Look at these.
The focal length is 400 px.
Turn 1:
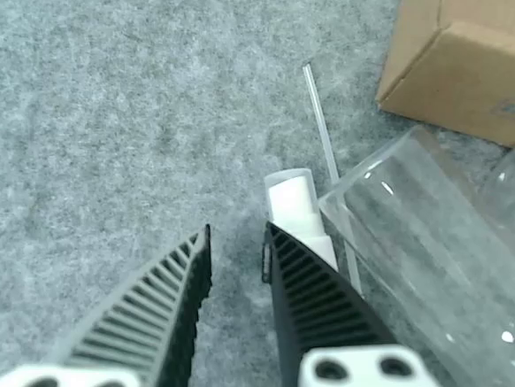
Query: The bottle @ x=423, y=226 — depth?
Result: Somewhere near 142 mm.
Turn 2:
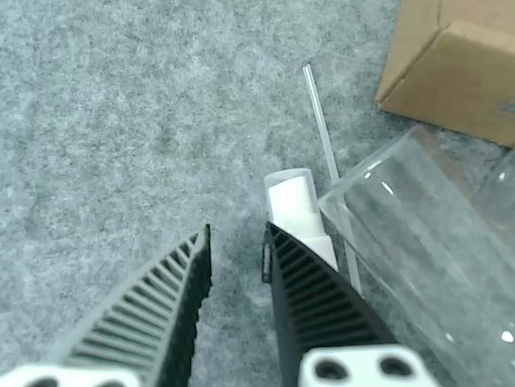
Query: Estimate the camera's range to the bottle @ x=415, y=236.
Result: The bottle @ x=415, y=236 sits about 141 mm away.
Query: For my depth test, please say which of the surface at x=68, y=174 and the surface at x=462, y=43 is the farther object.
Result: The surface at x=68, y=174 lies farther out.
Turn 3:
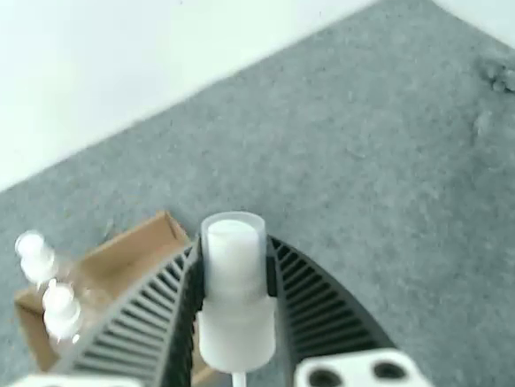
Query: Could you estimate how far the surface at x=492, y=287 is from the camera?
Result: Looks like 396 mm.
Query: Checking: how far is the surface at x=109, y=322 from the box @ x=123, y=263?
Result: I'd say 345 mm.
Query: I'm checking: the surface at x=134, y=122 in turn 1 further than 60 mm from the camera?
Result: Yes.
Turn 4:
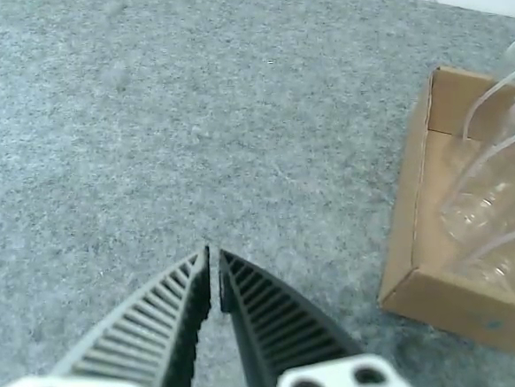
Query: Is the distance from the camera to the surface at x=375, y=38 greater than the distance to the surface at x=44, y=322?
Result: Yes.
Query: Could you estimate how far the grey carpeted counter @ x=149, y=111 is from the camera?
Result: I'd estimate 275 mm.
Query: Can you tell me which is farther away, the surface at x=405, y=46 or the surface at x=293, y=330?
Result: I'd go with the surface at x=405, y=46.
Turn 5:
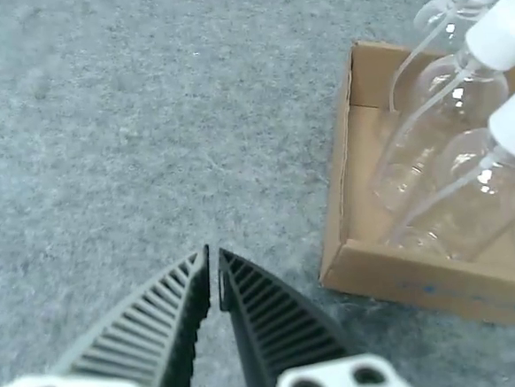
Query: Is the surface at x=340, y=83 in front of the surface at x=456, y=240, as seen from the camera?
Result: No.
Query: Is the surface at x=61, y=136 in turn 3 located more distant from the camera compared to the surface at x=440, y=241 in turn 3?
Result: Yes.
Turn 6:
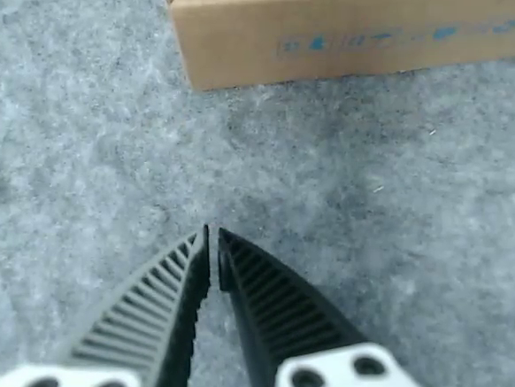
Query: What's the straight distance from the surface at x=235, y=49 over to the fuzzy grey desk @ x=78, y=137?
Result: ~77 mm
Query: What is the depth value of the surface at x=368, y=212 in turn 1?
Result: 143 mm, roughly.
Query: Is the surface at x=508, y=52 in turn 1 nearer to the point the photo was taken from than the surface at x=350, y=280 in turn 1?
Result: Yes.
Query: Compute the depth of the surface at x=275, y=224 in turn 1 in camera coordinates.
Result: About 134 mm.
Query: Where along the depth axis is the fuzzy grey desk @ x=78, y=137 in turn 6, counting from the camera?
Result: The depth is 169 mm.
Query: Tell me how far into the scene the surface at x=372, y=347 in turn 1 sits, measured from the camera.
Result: About 82 mm from the camera.
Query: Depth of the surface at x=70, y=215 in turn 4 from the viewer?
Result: Somewhere near 237 mm.
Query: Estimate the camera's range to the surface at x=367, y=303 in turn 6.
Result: I'd estimate 151 mm.
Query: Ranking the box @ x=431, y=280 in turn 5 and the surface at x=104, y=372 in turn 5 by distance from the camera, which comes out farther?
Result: Probably the box @ x=431, y=280 in turn 5.
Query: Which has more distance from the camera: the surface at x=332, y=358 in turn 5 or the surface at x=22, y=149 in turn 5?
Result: The surface at x=22, y=149 in turn 5 is deeper.
